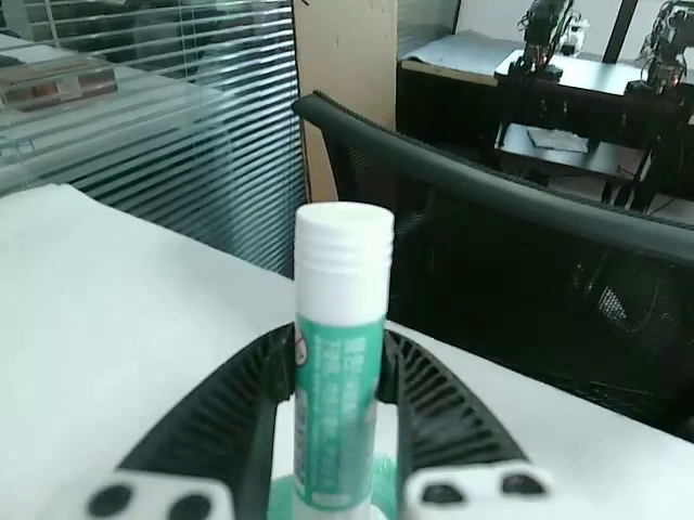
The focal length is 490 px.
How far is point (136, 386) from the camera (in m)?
0.40
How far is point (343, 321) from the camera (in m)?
0.11
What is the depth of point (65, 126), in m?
0.70
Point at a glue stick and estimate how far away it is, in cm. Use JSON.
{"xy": [343, 251], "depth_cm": 10.7}
